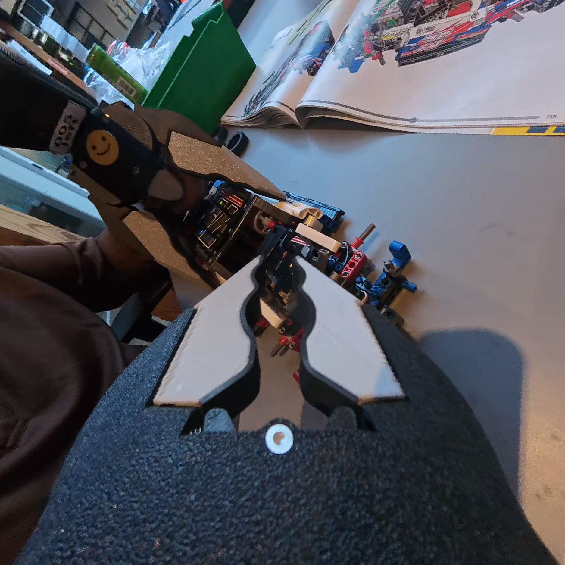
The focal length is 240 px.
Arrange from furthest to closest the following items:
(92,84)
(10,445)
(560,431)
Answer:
(92,84)
(10,445)
(560,431)

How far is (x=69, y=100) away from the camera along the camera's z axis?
155mm

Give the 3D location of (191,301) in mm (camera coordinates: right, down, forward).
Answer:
(-126, 27, 338)

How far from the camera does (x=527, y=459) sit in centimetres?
11.1

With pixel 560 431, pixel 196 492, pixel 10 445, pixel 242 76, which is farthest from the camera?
pixel 242 76

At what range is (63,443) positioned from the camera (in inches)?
9.51

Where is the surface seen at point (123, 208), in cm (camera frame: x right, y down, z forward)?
(-13.3, -6.2, 20.4)

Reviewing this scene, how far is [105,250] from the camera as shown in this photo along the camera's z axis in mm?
403

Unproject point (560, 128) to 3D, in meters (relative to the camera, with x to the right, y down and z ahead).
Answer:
(0.168, -0.093, 0.148)

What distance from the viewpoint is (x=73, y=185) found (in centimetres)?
410.8

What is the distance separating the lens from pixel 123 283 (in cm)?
44.0

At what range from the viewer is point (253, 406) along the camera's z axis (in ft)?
0.70

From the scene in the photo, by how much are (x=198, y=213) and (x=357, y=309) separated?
0.22 metres

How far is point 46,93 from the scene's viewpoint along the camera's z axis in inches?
5.32

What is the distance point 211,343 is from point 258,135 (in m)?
0.40

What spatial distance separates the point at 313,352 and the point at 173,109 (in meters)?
0.54

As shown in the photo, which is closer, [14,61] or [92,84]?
[14,61]

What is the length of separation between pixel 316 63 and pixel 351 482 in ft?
1.29

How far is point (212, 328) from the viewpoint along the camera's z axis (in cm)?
8.5

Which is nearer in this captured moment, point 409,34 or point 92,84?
point 409,34

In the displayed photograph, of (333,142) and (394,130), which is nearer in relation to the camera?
(394,130)

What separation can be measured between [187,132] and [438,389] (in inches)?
8.91

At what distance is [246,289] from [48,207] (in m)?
5.30
